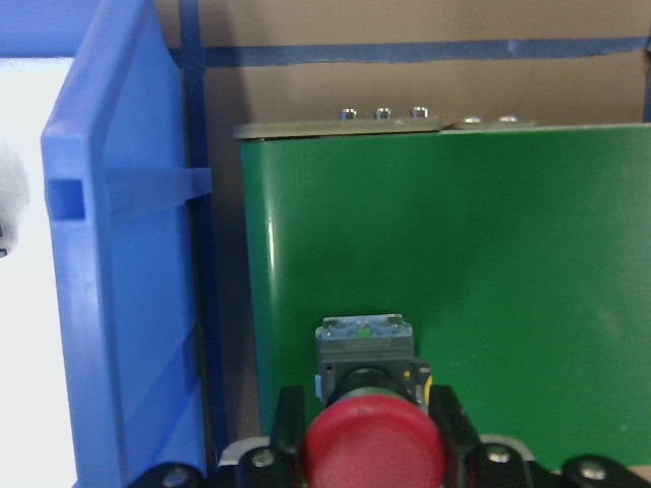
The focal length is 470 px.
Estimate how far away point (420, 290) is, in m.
0.194
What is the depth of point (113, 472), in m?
0.131
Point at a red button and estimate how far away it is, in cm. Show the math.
Location: (373, 441)
Endpoints: (305, 441), (441, 441)
Span in pixels = 441 − 305 = 136 px
Real span ≈ 3.7 cm
Distance = focal length × real span ÷ span in pixels = 470 × 3.7 ÷ 136 = 12.8 cm
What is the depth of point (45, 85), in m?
0.215
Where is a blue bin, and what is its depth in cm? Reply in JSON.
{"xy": [120, 185], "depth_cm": 13.7}
